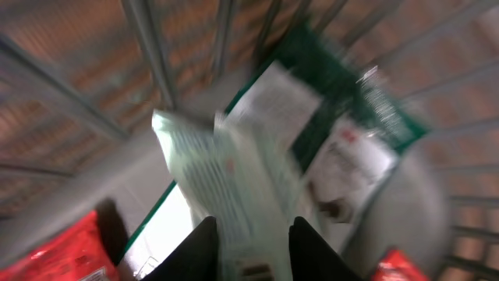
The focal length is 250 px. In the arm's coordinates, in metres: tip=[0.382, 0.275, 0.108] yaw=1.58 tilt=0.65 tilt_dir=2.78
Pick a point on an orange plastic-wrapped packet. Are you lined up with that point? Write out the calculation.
Orange plastic-wrapped packet: pixel (72, 258)
Where the gripper would land if lowered straight down: (217, 206)
Gap right in the image ~ -0.077 m
Gap up in the image ~ -0.022 m
Image right, in the arm's axes = (cos(yaw), sin(yaw)) = (cos(1.58), sin(1.58)) = (-0.009, 1.000)
Image up, in the arm's axes = (-sin(yaw), cos(yaw)) = (-1.000, -0.009)
Move = gap right * image right + gap up * image up = -0.077 * (-0.009, 1.000) + (-0.022) * (-1.000, -0.009) = (0.023, -0.077) m
New position = tip + move = (0.382, 0.275) + (0.023, -0.077) = (0.405, 0.198) m
Distance to move = sqrt(0.023**2 + (-0.077)**2) = 0.080 m
Lined up (within 0.02 m)? 0.080 >= 0.02, so no
